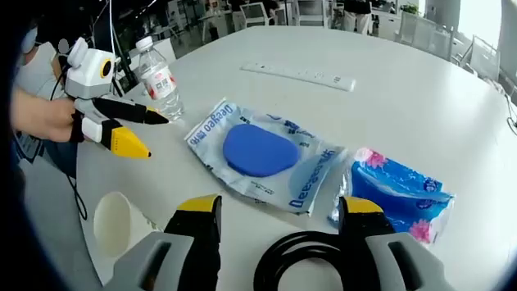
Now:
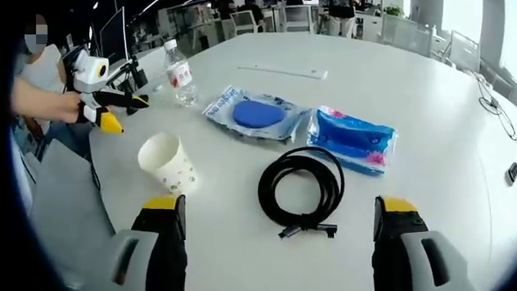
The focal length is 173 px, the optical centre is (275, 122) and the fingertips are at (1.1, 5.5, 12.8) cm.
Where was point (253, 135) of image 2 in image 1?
[248, 195]
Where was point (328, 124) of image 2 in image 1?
[367, 185]
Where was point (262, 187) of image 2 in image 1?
[260, 277]
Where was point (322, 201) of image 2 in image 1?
out of view
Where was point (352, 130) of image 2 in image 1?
[401, 197]
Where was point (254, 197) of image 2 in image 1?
[247, 289]
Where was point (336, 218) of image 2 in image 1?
out of view
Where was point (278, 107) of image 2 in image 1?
[290, 140]
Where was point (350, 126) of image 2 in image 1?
[398, 190]
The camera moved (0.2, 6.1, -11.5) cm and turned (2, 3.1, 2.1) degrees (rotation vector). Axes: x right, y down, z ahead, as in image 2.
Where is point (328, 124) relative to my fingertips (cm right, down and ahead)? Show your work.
In image 1: (367, 185)
Lens distortion: too large to triangulate
Depth ≈ 26.0 cm
Right of the camera ≈ 8.2 cm
Down from the camera ≈ 0.3 cm
From the fingertips = (right, down, depth) - fingertips = (8.2, 0.3, 26.0) - (1.1, 5.5, 12.8) = (7.1, -5.2, 13.2) cm
Would the fingertips close on that exact spot? no
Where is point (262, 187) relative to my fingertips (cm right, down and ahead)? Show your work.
In image 1: (260, 277)
Lens distortion: too large to triangulate
Depth ≈ 21.6 cm
Right of the camera ≈ -1.7 cm
Down from the camera ≈ 8.5 cm
From the fingertips = (right, down, depth) - fingertips = (-1.7, 8.5, 21.6) - (1.1, 5.5, 12.8) = (-2.8, 3.0, 8.8) cm
Would the fingertips close on that exact spot? no
